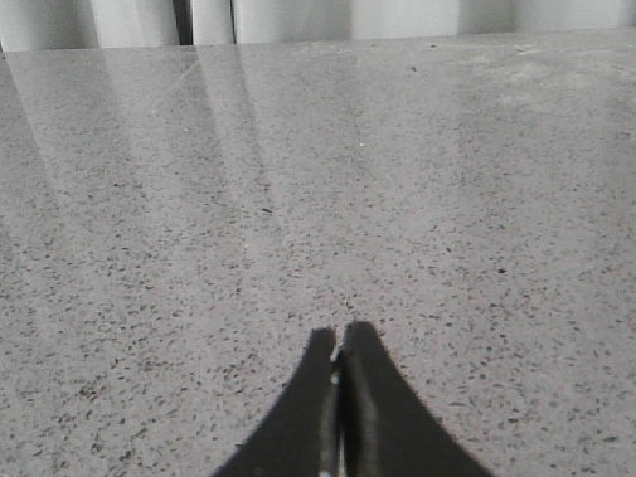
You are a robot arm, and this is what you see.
[request] distance from camera to point (x=78, y=346) in millimetres? Answer in JSON.
[reply] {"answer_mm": 245}
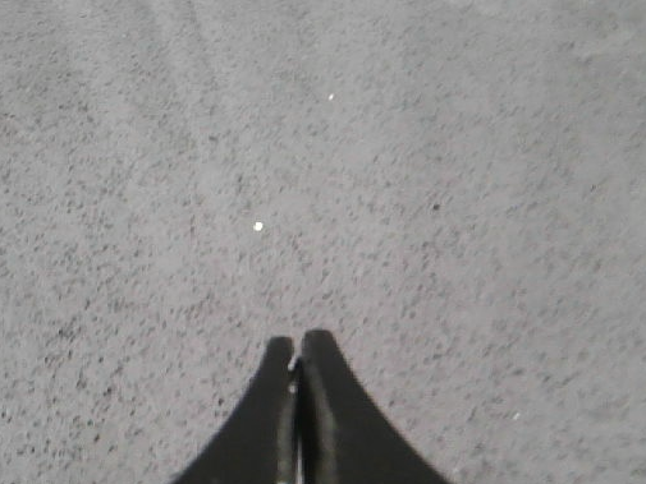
[request] distance from camera to point (x=589, y=84) in millimetres? Answer in JSON.
[reply] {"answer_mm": 358}
